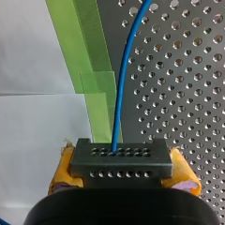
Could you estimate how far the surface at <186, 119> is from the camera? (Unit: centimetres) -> 34.8
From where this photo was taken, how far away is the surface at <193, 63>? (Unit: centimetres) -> 30.7
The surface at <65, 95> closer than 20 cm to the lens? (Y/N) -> N.
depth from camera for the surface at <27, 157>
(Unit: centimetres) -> 43.4
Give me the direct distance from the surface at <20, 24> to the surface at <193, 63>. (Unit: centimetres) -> 19.1
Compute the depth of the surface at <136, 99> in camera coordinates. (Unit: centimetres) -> 34.0
